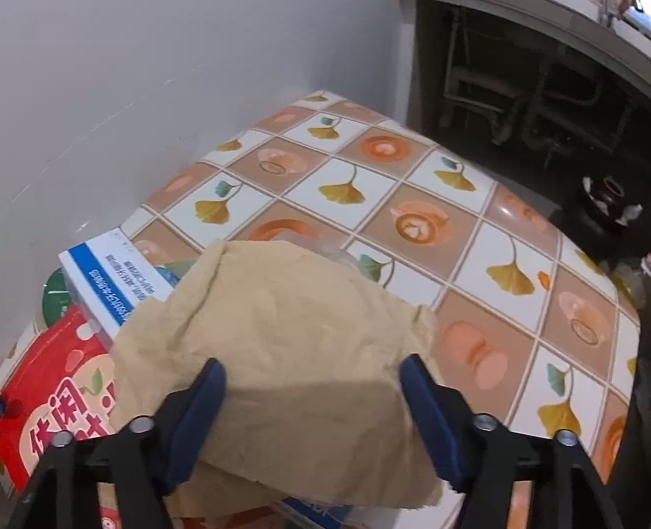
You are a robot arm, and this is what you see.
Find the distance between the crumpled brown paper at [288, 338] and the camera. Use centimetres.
The camera is separated from the crumpled brown paper at [288, 338] by 11.2 cm.
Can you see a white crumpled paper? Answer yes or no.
no
